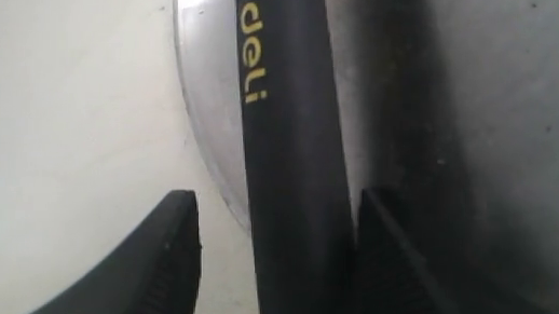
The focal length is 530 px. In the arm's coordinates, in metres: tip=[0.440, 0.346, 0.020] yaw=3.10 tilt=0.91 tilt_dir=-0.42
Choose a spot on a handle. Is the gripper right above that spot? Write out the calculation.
Handle: pixel (287, 111)
Spot straight below the gripper: (280, 230)
Offset right in the picture ≈ 0.001 m
Offset up in the picture ≈ 0.027 m
Picture right, in the arm's axes = (cos(yaw), sin(yaw)) = (cos(3.10), sin(3.10)) = (-0.999, 0.042)
Picture up, in the arm's axes = (-sin(yaw), cos(yaw)) = (-0.042, -0.999)
Move = offset right × picture right + offset up × picture up = 0.001 × (-0.999, 0.042) + 0.027 × (-0.042, -0.999) = (-0.002, -0.027) m
New position = tip + move = (0.440, 0.346) + (-0.002, -0.027) = (0.438, 0.319) m
Distance to move = √((-0.002)² + (-0.027)²) = 0.027 m
Lined up (within 0.02 m)? 0.027 ≥ 0.02, so no
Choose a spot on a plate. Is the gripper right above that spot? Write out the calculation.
Plate: pixel (468, 57)
Spot straight below the gripper: (280, 230)
Offset right in the picture ≈ 0.020 m
Offset up in the picture ≈ 0.039 m
Picture right, in the arm's axes = (cos(yaw), sin(yaw)) = (cos(3.10), sin(3.10)) = (-0.999, 0.042)
Picture up, in the arm's axes = (-sin(yaw), cos(yaw)) = (-0.042, -0.999)
Move = offset right × picture right + offset up × picture up = 0.020 × (-0.999, 0.042) + 0.039 × (-0.042, -0.999) = (-0.022, -0.038) m
New position = tip + move = (0.440, 0.346) + (-0.022, -0.038) = (0.418, 0.308) m
Distance to move = √((-0.022)² + (-0.038)²) = 0.044 m
Lined up (within 0.02 m)? 0.044 ≥ 0.02, so no
